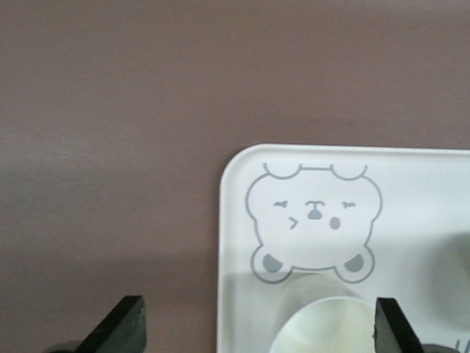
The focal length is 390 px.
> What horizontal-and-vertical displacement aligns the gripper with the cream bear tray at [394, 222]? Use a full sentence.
Lining the jaws up with the cream bear tray at [394, 222] requires a translation of 9.5 centimeters right and 1.1 centimeters up.
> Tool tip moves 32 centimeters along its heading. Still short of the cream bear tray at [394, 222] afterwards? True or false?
False
